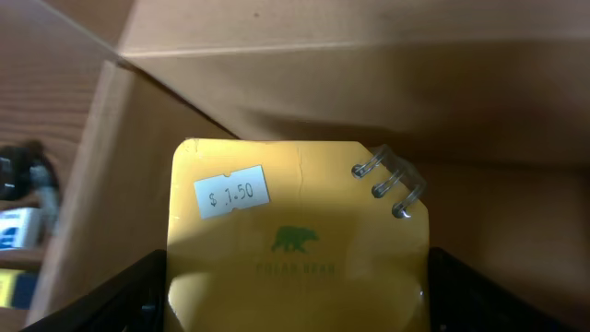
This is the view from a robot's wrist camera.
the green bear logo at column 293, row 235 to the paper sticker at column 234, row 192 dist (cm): 2.0
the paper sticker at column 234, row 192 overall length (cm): 1.9
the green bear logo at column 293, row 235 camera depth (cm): 7.8
